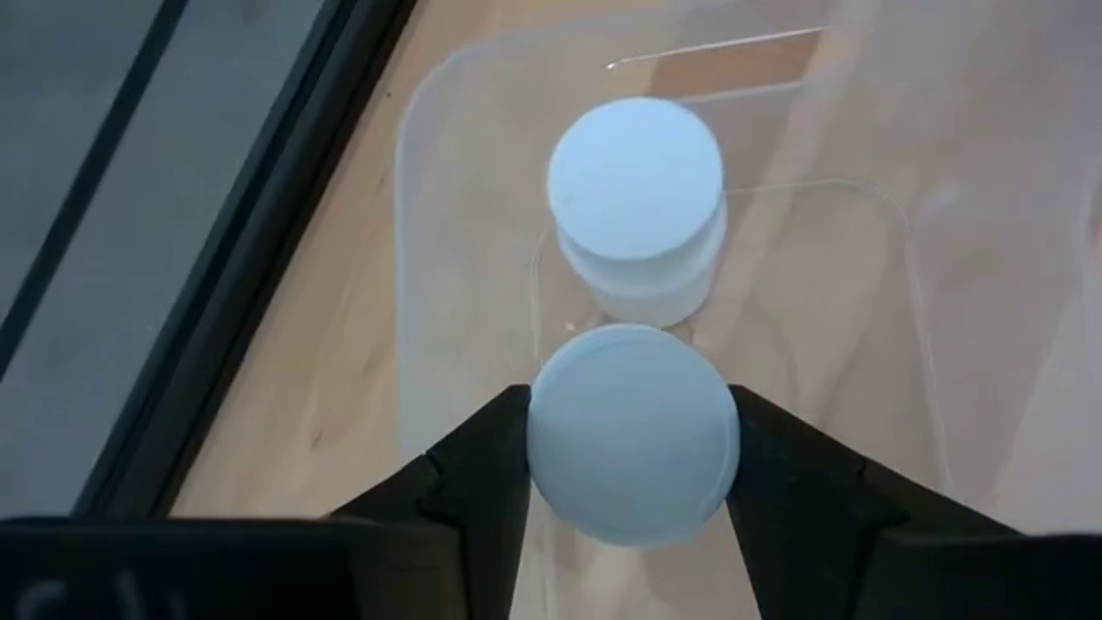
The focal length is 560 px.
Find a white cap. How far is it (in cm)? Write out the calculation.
Location: (632, 414)
Edges: (632, 324), (632, 545)
Size in pixels = 545 - 324 = 221 px
Real size ~ 4.0 cm
Depth = focal length * real size / size in pixels = 560 * 4.0 / 221 = 10.1 cm
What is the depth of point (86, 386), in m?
0.879
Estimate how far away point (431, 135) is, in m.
0.210
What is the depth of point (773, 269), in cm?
17.9
